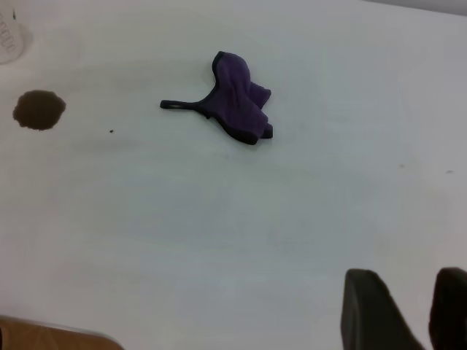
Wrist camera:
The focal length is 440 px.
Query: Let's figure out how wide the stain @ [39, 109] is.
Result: 6.1 cm.
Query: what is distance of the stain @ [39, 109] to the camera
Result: 58.8 cm.
